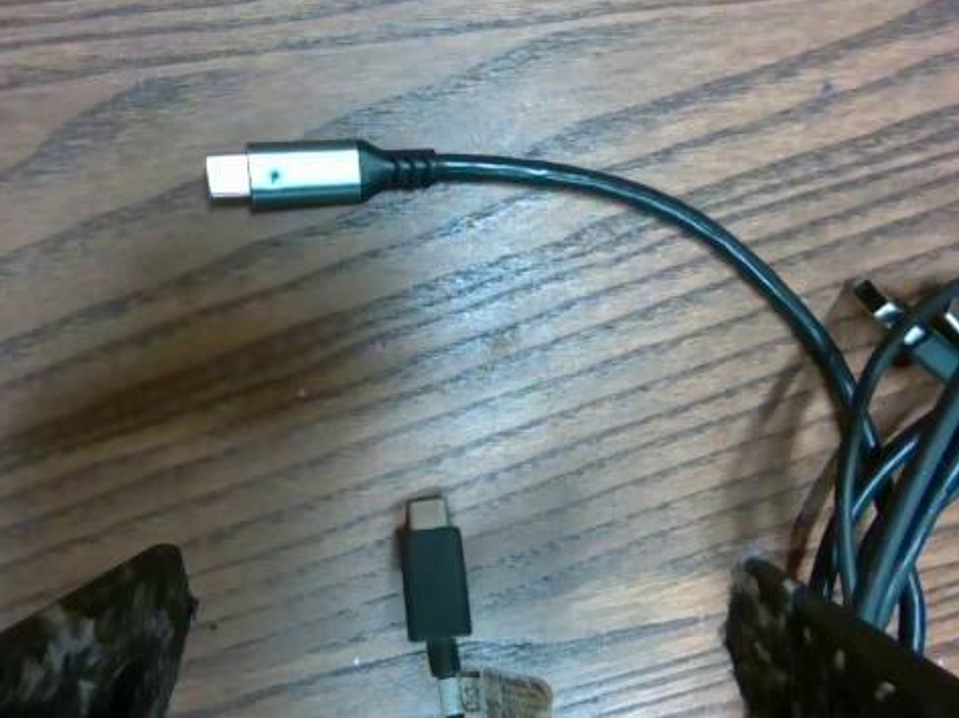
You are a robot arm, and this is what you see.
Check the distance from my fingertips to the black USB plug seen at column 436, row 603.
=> The gap from the gripper tips to the black USB plug seen at column 436, row 603 is around 38 mm.
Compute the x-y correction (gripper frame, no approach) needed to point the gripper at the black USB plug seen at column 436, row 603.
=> To center the black USB plug seen at column 436, row 603 on the tool axis, the gripper moves 5 mm to the left and 29 mm down.
